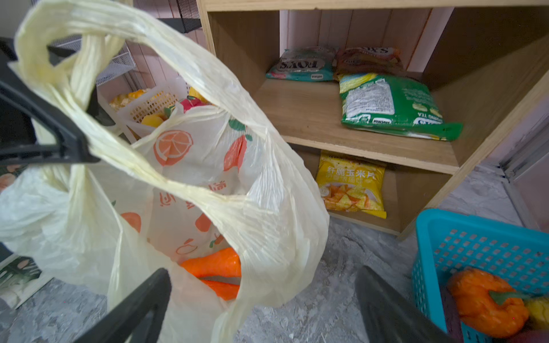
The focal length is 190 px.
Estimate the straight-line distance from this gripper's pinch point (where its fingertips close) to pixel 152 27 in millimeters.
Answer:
130

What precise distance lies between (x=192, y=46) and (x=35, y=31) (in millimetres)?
71

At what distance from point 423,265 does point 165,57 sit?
30.8 centimetres

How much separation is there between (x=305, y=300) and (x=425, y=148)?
26.2 centimetres

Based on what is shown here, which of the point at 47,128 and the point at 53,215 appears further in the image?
the point at 53,215

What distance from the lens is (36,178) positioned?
0.116 m

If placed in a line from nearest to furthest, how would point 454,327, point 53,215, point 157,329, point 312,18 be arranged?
point 157,329 < point 53,215 < point 454,327 < point 312,18

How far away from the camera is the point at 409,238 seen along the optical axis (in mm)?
341

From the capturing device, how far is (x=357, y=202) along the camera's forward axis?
0.346 metres

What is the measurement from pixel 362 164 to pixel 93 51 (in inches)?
16.55

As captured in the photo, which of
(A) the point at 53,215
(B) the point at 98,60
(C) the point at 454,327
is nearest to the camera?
(B) the point at 98,60

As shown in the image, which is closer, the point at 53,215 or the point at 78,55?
the point at 78,55

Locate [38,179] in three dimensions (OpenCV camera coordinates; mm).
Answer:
(-136, 6, 117)

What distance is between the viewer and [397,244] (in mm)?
336

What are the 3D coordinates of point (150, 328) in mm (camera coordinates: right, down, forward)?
(-45, 62, 79)

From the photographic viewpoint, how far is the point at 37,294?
0.330 metres

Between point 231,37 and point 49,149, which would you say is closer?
point 49,149

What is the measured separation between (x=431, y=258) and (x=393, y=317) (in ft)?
0.720

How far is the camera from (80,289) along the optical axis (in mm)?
330

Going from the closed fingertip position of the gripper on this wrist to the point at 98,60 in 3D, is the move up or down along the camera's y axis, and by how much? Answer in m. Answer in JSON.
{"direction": "up", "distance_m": 0.106}

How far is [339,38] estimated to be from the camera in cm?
44.7

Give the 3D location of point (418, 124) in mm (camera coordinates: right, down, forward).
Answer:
(196, -51, 238)

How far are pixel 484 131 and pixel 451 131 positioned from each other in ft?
0.118

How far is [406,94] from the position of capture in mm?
261

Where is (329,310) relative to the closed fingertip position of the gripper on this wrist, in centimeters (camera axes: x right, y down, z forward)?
(10.3, 14.7, 18.9)

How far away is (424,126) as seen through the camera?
23.6 centimetres

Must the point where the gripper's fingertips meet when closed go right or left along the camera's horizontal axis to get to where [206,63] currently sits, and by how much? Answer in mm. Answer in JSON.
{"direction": "left", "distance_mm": 30}
